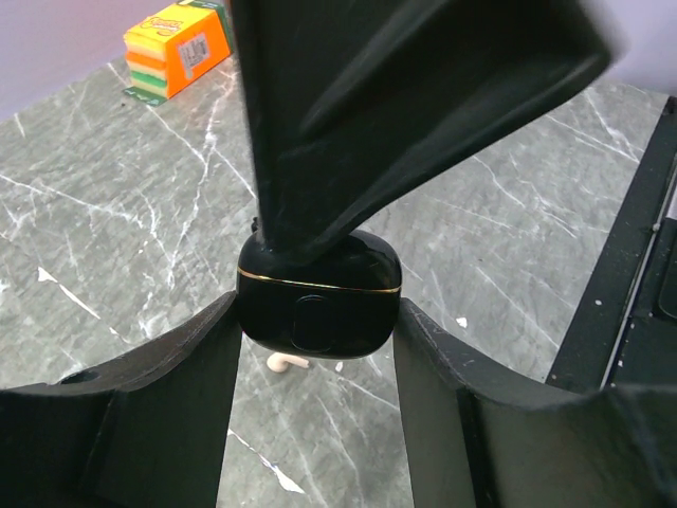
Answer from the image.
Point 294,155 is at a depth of nine centimetres.
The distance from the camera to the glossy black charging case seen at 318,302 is thirteen centimetres.
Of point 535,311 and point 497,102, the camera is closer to point 497,102.
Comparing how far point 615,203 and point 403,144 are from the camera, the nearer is point 403,144.
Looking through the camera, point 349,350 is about thirteen centimetres away.
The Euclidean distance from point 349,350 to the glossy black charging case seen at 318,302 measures two centimetres.
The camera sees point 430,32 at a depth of seven centimetres.
